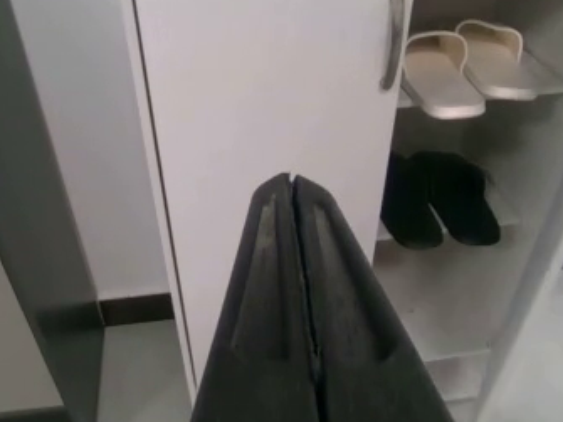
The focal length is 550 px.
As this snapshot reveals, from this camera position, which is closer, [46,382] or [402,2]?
[402,2]

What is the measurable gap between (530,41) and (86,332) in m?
0.752

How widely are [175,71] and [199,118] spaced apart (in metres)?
0.049

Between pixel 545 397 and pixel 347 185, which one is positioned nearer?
pixel 347 185

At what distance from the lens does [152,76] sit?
0.462 metres

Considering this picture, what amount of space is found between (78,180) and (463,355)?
62.3 cm

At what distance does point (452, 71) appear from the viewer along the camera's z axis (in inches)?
24.13

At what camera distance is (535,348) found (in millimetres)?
953

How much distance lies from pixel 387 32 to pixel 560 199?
314 millimetres

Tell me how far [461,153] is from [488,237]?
21.0 cm

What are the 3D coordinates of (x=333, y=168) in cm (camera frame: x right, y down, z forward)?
(5.1, -4.2, 55.7)

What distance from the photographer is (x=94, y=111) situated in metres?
0.744

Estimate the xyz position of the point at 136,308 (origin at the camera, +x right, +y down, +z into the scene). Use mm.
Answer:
(-265, 179, 980)

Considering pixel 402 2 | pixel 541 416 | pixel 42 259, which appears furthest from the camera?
pixel 541 416

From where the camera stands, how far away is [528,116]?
2.257 feet

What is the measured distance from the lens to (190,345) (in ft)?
2.276

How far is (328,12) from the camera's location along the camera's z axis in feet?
1.504

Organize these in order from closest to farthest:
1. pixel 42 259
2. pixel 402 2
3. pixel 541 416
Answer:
pixel 402 2 → pixel 42 259 → pixel 541 416

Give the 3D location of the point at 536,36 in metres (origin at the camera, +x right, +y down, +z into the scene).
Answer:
(0.300, -0.206, 0.661)

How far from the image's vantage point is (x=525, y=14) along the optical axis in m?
0.681

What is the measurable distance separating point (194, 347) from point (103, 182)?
295 mm

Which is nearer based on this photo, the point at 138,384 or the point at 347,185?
the point at 347,185

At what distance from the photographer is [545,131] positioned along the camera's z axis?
0.654 meters
